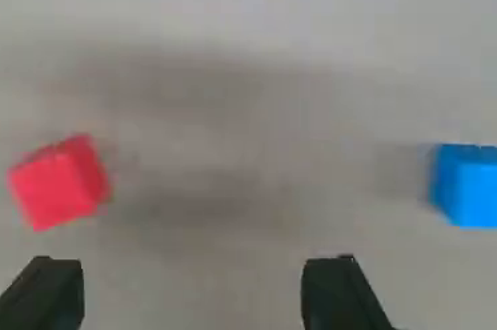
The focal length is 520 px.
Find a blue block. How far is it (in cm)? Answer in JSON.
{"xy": [479, 186], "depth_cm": 25.9}
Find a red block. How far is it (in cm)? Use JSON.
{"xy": [60, 181], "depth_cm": 25.5}
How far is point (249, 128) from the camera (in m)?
0.28
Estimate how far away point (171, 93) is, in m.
0.28
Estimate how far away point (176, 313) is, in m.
0.31
